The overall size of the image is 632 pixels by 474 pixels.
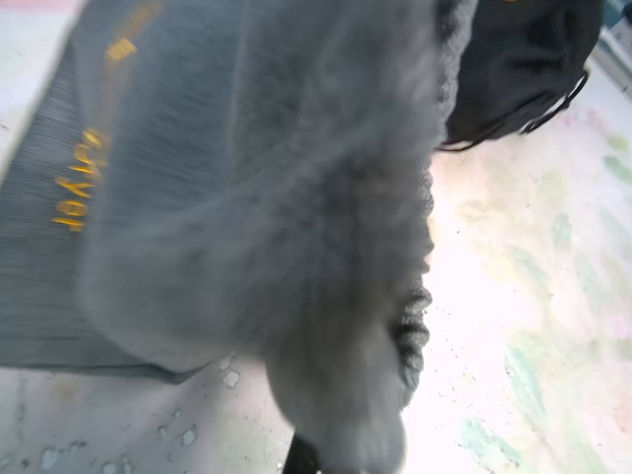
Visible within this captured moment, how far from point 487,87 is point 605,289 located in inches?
8.13

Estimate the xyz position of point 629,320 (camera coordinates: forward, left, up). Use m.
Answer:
(0.223, -0.272, -0.068)

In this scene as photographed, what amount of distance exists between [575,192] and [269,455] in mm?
343

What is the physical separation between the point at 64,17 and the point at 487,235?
34.9 centimetres

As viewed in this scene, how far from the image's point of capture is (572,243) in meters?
0.24

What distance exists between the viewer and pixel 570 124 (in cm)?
30.0

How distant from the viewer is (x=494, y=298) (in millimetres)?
199

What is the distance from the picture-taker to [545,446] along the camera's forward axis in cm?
16.8

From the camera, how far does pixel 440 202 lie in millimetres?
218

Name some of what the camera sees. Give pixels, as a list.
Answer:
- grey pouch (195, 205)

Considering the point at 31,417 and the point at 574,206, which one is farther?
the point at 574,206

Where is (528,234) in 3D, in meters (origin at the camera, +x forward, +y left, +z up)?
(0.229, -0.185, 0.001)

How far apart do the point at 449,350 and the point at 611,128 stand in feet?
1.15

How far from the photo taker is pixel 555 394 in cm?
18.3

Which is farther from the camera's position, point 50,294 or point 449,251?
point 449,251

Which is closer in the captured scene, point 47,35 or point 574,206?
point 47,35

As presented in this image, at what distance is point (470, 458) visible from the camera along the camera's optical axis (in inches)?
6.12

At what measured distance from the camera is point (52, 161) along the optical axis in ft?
0.52
